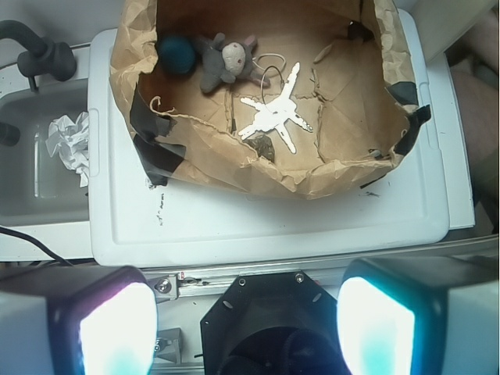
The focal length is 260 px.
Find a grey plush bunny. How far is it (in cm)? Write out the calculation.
Location: (228, 62)
Endpoints: (223, 34), (231, 83)
Span in pixels = √((231 - 223)² + (83 - 34)²) = 50 px
Real span ≈ 5.0 cm
Depth = focal length · real span / span in pixels = 260 · 5.0 / 50 = 26.0 cm
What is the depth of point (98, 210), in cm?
29.8
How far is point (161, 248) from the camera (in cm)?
29.2
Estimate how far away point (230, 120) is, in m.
0.296
